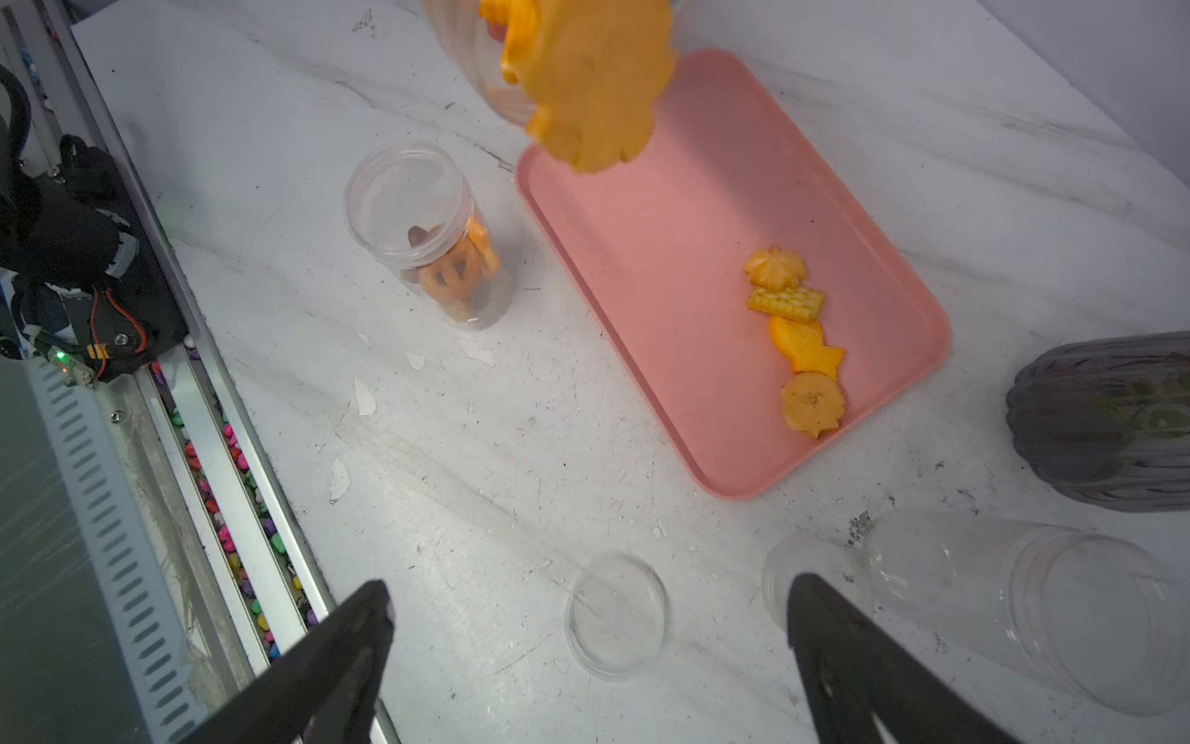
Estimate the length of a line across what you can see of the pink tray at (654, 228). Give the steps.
Physical size ≈ 21.9 cm
Edge pixels: (612, 341), (851, 195)
Size in the image = √((851 − 612)² + (341 − 195)²) = 280 px
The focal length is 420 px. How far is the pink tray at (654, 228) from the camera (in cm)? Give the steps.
Depth = focal length × physical size / size in the image = 420 × 21.9 / 280 = 32.9 cm
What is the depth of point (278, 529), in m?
0.30
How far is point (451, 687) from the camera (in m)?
0.28
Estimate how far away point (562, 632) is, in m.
0.28
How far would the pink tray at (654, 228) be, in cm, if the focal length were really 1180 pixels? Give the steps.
Depth = focal length × physical size / size in the image = 1180 × 21.9 / 280 = 92.3 cm
